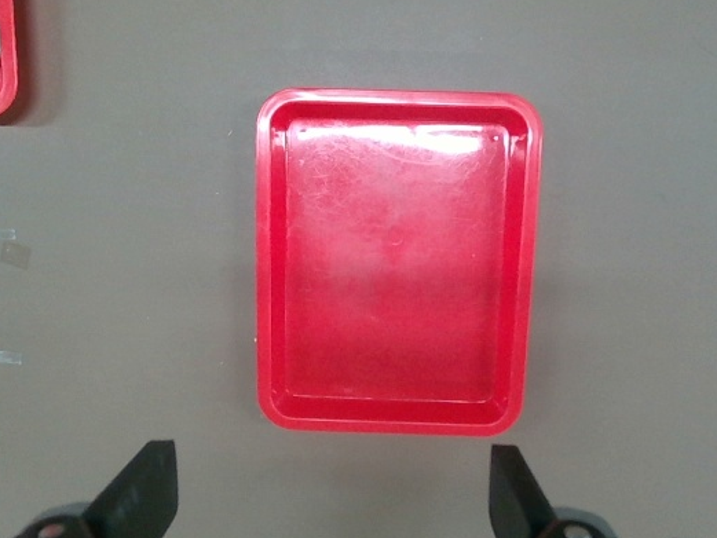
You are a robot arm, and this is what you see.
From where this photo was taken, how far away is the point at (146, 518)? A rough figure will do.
0.13 meters.
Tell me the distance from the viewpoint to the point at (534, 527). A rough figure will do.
0.11 meters.
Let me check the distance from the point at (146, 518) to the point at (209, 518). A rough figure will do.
0.52 meters.
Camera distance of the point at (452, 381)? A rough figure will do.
0.55 meters.
